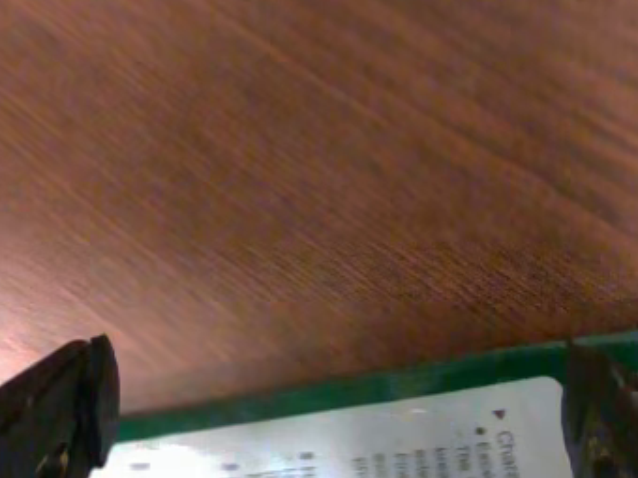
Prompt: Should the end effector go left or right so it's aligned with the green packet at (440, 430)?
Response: right

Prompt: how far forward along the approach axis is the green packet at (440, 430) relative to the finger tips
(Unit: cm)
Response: roughly 1.1 centimetres

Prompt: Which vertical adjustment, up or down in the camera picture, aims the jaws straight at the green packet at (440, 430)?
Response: down

